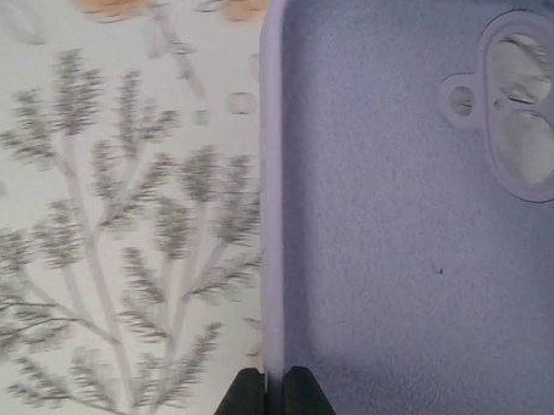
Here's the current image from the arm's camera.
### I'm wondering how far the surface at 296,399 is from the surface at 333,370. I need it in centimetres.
About 5.0 centimetres apart.

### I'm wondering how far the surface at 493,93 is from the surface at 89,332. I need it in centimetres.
About 12.8 centimetres apart.

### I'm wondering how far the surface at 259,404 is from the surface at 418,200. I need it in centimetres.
About 7.6 centimetres apart.

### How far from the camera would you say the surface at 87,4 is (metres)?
Maybe 0.153 metres.

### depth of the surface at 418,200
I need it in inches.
Close to 5.3 inches.

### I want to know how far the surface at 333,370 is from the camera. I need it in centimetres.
About 12.5 centimetres.

